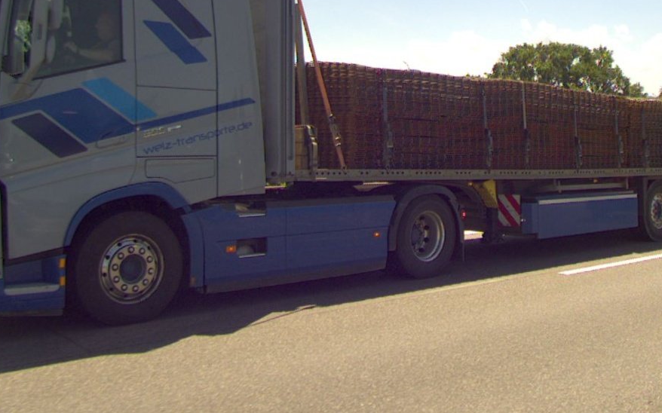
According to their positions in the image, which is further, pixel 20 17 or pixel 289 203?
pixel 289 203

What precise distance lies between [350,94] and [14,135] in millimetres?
3790

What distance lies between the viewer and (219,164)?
7.15 meters

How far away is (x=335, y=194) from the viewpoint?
9918 mm

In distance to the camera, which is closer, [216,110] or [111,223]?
[111,223]

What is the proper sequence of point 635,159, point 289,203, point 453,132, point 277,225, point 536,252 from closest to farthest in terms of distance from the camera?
point 277,225, point 289,203, point 453,132, point 536,252, point 635,159

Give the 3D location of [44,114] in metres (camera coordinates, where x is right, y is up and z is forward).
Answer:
(-2.37, 0.74, 6.30)

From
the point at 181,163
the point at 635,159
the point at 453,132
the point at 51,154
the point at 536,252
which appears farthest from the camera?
the point at 635,159

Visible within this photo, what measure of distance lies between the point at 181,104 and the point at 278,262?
1824 mm

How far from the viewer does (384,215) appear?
334 inches

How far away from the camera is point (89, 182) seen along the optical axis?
253 inches

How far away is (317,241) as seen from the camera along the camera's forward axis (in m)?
7.91

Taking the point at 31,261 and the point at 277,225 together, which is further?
the point at 277,225

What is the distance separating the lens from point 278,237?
779 cm

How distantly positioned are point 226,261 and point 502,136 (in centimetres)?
440

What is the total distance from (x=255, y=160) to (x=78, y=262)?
1870 millimetres

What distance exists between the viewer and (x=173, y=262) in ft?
22.6

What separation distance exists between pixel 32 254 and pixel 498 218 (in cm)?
666

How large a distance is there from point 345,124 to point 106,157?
268 cm

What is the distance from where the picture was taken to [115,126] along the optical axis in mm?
6533

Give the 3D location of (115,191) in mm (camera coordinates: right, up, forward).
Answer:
(-1850, 127, 6563)

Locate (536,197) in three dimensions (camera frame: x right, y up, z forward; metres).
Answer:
(2.83, 0.11, 10.21)

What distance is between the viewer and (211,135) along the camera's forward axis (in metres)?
7.11
